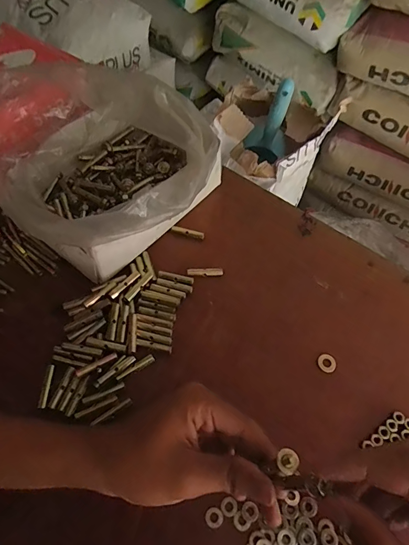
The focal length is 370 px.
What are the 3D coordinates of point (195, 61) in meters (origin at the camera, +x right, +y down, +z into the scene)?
(-0.025, -0.601, 1.045)

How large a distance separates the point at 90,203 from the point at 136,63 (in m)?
0.617

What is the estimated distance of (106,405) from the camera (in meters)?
0.309

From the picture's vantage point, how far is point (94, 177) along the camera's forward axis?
41.4 centimetres

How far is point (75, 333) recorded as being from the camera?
1.097 feet

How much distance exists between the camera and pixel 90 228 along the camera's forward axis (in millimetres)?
302

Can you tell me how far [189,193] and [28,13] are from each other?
2.524 feet

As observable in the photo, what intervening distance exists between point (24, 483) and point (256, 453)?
164mm

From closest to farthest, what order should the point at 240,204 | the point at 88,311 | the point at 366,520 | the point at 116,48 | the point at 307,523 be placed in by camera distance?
the point at 366,520, the point at 307,523, the point at 88,311, the point at 240,204, the point at 116,48

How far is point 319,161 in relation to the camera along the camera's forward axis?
40.02 inches

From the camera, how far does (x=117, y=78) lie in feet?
1.294

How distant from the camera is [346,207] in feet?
3.474

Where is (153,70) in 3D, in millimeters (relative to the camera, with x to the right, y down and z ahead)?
(-127, -501, 910)

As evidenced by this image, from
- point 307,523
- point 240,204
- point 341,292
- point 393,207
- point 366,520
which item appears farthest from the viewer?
point 393,207

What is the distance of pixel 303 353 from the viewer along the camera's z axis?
35.2cm

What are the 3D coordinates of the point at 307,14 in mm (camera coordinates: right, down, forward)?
(217, -542, 772)

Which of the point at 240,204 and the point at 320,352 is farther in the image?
the point at 240,204

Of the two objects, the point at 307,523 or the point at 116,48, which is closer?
the point at 307,523

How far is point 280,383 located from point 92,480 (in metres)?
0.176

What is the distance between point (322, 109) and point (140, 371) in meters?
0.828

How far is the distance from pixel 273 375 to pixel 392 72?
742 millimetres

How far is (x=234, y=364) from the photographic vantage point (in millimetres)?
343

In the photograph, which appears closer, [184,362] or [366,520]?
[366,520]
